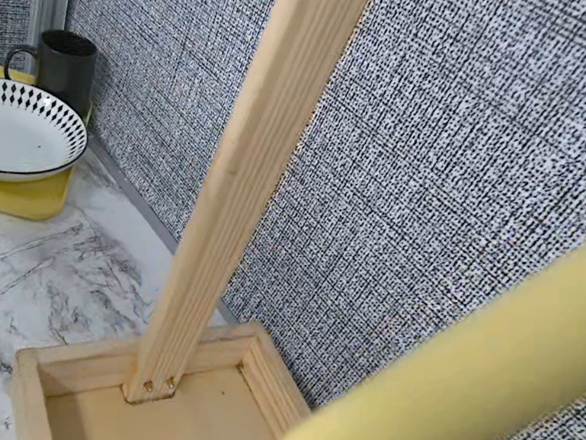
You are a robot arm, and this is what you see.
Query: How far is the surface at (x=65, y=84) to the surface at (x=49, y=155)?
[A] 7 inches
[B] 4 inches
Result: B
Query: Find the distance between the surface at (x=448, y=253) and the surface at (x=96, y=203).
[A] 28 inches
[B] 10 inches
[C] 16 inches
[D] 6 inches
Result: C
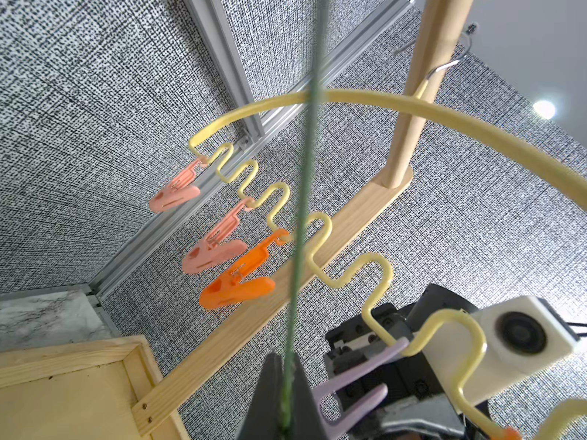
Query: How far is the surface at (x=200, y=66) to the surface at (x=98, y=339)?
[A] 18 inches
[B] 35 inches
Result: A
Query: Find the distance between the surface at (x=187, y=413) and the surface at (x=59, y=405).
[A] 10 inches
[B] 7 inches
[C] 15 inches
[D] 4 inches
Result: A
